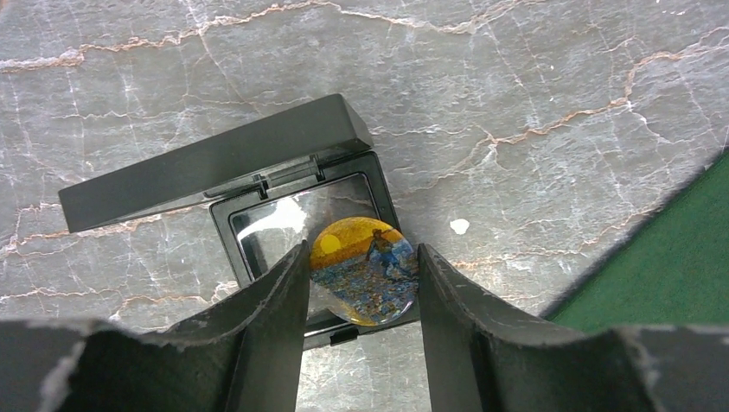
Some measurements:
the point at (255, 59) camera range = 14.7 cm
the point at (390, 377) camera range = 16.1 cm
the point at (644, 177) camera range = 14.1 cm
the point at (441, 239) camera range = 15.1 cm
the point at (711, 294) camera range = 14.3 cm
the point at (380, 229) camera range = 13.6 cm
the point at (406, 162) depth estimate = 14.8 cm
